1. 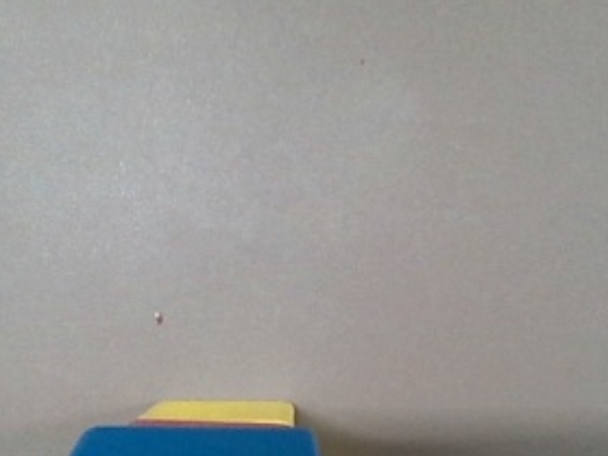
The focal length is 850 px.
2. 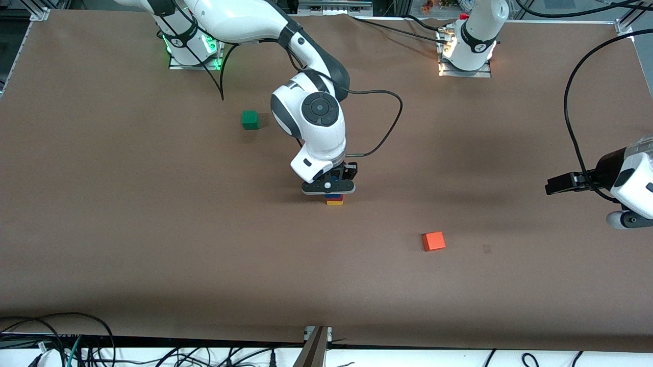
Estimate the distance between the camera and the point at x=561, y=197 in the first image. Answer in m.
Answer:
approx. 0.303 meters
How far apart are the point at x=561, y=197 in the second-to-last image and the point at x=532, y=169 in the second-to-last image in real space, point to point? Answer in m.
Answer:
approx. 0.014 meters
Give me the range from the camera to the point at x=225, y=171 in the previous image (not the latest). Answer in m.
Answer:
approx. 0.304 meters
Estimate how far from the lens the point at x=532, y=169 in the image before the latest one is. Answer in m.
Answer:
approx. 0.304 meters
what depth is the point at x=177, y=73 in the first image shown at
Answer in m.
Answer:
approx. 0.307 meters
